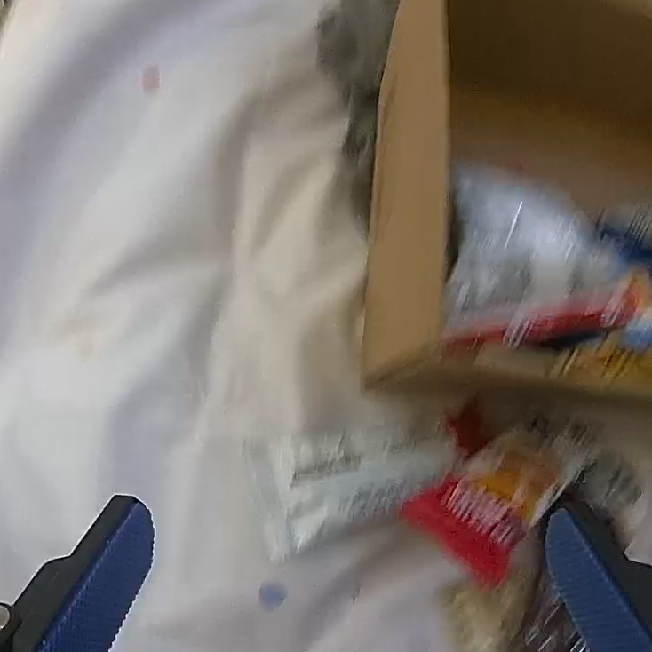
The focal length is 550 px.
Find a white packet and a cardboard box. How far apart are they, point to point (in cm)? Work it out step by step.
White packet: pixel (327, 483), depth ≈ 20.0 cm
Cardboard box: pixel (529, 62), depth ≈ 25.2 cm
Difference in the image plane ≈ 23.0 cm
Depth difference = 25.2 - 20.0 = 5.2 cm
Total distance = √(difference in the image plane² + depth difference²) = √(23.0² + 5.2²) = 23.6 cm
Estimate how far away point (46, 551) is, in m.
0.185
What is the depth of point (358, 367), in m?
0.240
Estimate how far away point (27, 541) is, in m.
0.184
